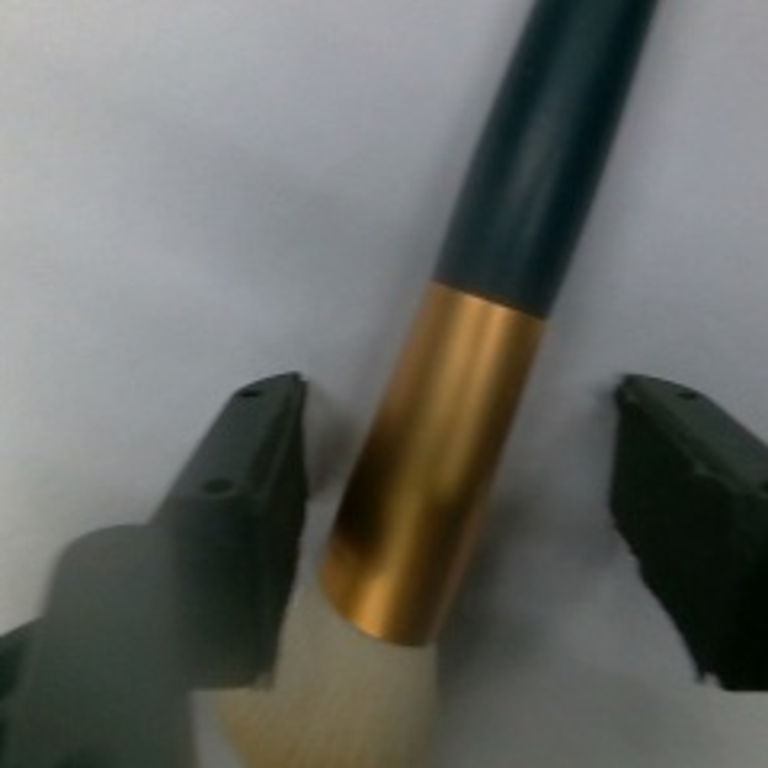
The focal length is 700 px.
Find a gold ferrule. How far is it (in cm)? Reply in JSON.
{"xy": [408, 526], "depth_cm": 9.1}
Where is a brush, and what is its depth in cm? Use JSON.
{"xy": [340, 712], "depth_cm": 9.2}
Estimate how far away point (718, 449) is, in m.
0.073
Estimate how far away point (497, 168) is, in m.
0.086
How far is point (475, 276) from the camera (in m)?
0.086
